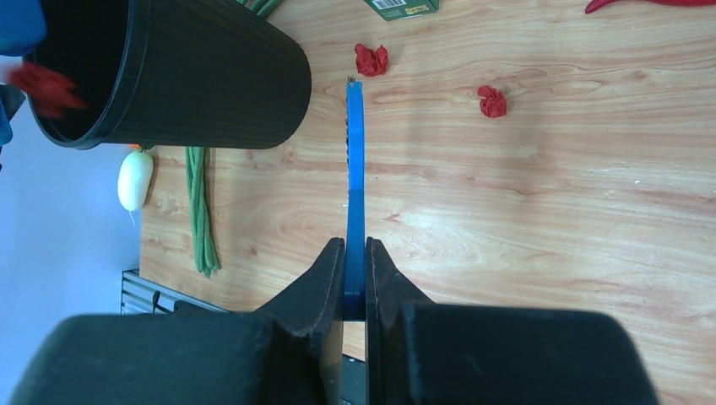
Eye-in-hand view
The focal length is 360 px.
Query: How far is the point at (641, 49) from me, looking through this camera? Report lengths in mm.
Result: 339 millimeters.
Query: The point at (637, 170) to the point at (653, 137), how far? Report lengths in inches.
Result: 1.3 inches.
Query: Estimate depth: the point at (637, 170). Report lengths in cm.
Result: 34.2 centimeters.
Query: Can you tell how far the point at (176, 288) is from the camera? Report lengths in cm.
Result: 73.0 centimeters.
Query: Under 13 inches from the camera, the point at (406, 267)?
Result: Nope.
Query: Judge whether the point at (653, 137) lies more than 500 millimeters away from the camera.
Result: Nope.
